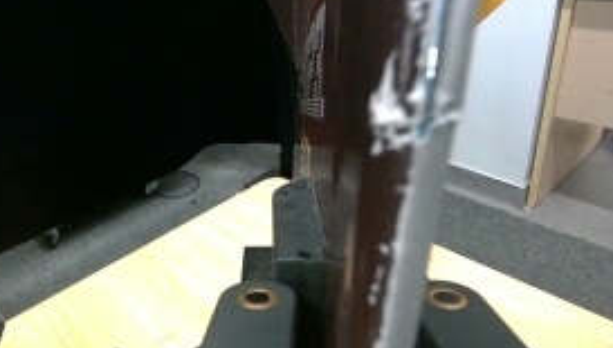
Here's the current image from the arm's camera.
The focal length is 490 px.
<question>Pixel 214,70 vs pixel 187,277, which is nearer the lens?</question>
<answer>Pixel 187,277</answer>
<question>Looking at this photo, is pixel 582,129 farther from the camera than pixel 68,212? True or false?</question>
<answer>True</answer>
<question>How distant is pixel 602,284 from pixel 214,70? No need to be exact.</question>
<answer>About 1.3 m</answer>
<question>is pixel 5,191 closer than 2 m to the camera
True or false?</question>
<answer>True</answer>
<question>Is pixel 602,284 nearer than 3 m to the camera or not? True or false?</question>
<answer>True</answer>
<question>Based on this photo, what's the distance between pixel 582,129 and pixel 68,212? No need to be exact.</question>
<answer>About 1.7 m</answer>
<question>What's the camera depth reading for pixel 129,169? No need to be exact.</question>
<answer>About 1.6 m</answer>
